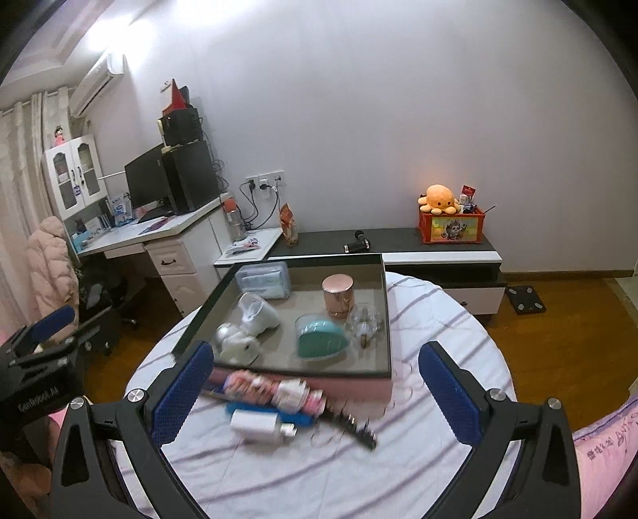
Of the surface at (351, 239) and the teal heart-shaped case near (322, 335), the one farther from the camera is the surface at (351, 239).
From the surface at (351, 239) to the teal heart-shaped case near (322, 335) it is 105.7 cm.
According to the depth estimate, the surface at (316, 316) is 38.1 cm from the camera.
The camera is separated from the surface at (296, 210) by 142.8 cm.
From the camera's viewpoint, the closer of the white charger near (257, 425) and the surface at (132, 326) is the white charger near (257, 425).
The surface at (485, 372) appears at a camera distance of 23.3 cm.
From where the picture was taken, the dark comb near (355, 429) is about 21.6 cm away.
